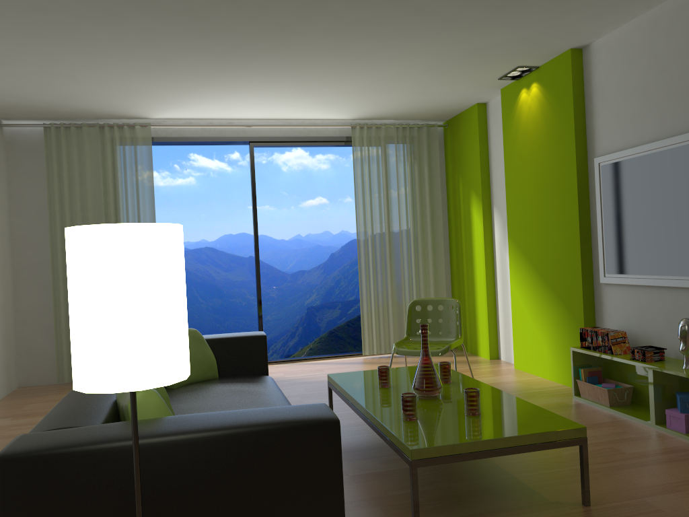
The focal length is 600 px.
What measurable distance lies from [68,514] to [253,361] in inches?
95.8

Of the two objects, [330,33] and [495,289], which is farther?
[495,289]

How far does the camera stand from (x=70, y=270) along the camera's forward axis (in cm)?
144

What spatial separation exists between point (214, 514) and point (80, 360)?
70 centimetres

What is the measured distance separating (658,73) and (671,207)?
879mm

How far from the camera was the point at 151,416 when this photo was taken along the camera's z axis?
2.04 metres

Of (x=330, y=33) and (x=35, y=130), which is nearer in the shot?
(x=330, y=33)

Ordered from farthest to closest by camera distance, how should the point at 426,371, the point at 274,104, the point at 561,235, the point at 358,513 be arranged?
the point at 274,104, the point at 561,235, the point at 426,371, the point at 358,513

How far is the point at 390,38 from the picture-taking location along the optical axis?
4145mm

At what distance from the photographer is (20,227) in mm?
5940

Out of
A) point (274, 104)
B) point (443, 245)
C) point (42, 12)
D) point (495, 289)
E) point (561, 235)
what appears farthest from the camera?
point (443, 245)

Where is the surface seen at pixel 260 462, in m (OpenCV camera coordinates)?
(-0.26, 0.63, 1.85)

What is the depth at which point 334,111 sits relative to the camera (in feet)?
20.2

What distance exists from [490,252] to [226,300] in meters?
7.54

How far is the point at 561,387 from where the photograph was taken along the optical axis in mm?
4785

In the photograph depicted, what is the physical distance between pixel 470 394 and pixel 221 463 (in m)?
1.42

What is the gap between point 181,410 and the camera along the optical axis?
313 cm

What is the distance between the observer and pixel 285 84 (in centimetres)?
512

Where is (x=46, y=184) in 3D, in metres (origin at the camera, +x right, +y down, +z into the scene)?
(-3.00, -0.75, 6.00)

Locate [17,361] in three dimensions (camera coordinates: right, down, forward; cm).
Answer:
(-325, 103, 592)

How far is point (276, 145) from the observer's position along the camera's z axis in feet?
21.6

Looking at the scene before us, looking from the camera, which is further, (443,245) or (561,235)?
(443,245)

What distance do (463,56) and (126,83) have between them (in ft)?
8.94
